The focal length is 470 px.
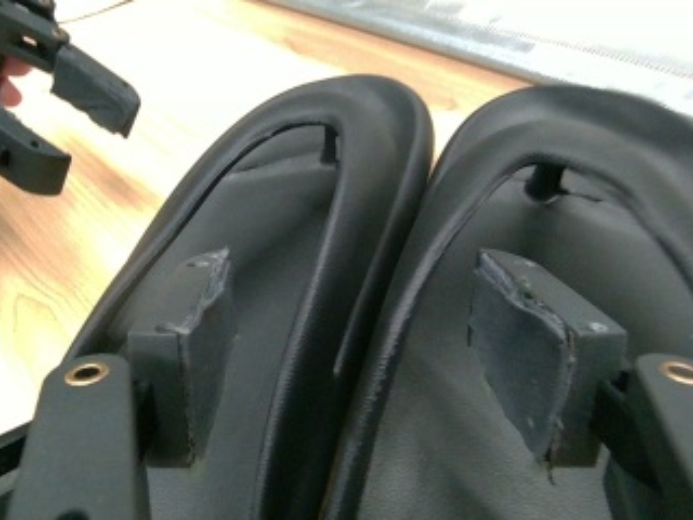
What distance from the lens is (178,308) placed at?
0.238ft

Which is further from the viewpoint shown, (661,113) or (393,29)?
(393,29)

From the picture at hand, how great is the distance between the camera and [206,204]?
0.699 feet

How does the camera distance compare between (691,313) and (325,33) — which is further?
(325,33)

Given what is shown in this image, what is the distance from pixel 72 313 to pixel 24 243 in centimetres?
6.9

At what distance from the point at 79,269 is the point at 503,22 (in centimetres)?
26.6

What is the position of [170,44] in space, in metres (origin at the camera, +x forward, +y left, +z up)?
(0.347, 0.134, 0.164)

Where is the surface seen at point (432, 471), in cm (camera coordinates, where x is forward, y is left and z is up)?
(13.1, -2.3, -5.8)

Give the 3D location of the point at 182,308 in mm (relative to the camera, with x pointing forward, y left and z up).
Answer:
(72, 26, -8)

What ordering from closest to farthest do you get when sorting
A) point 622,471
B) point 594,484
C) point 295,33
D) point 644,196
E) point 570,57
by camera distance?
1. point 622,471
2. point 594,484
3. point 644,196
4. point 570,57
5. point 295,33

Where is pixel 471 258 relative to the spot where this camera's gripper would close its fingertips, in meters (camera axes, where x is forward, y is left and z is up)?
(0.065, -0.045, 0.007)

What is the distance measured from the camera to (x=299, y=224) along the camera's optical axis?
7.72 inches

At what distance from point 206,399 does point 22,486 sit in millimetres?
33

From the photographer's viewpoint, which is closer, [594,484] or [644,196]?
[594,484]

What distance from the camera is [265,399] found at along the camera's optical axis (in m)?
0.156

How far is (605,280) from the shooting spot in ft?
0.545

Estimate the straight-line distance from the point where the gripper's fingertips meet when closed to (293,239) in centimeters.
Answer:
8.4

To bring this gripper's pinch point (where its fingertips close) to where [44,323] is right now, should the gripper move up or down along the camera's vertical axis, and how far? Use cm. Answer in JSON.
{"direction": "down", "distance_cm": 2.4}

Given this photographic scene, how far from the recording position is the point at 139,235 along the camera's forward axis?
0.235 metres

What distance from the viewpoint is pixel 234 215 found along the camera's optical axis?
0.206 m

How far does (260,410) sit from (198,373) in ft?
0.289

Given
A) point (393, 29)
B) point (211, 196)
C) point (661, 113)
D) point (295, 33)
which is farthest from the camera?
point (295, 33)

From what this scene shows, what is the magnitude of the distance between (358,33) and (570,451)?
28.8 cm

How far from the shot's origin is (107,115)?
0.211 m

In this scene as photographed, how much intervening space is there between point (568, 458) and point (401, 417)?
2.83 inches

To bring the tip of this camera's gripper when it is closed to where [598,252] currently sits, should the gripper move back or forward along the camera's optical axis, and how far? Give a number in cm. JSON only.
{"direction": "forward", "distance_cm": 6.0}

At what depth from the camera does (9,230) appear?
0.259m
